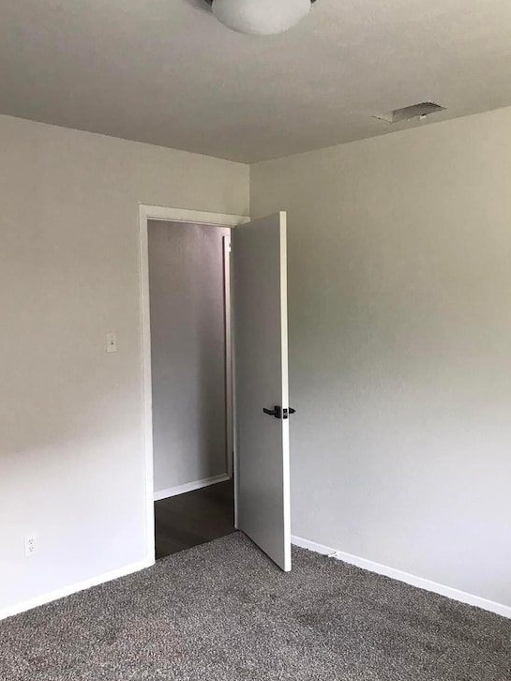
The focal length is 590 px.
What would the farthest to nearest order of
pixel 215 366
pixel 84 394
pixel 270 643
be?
pixel 215 366 → pixel 84 394 → pixel 270 643

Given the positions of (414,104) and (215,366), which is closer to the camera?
(414,104)

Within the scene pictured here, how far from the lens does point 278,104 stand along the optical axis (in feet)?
8.66

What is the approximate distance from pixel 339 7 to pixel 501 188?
1.38m

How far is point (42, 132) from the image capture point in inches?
114

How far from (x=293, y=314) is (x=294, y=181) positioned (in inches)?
31.7

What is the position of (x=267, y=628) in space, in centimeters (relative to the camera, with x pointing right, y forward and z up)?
(6, 270, -134)

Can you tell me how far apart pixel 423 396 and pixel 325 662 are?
53.6 inches

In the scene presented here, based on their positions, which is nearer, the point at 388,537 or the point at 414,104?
the point at 414,104

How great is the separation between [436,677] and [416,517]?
89 centimetres

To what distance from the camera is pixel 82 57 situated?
2067 millimetres

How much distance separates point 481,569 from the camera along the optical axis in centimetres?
290

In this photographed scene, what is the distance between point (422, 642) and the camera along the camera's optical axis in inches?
102

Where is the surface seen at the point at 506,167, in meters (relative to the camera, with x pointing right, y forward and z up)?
(1.15, 2.75, 0.79)

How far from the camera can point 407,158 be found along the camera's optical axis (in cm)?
309

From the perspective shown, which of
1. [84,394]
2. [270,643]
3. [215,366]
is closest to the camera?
[270,643]

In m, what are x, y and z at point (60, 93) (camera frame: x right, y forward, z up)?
(-0.81, 2.45, 1.02)

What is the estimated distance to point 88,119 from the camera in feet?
9.28

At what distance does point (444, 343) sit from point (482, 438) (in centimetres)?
49

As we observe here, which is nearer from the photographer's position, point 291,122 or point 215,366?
point 291,122

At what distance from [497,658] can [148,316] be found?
2.37 metres

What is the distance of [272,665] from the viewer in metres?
2.42

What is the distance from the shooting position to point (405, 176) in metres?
3.11
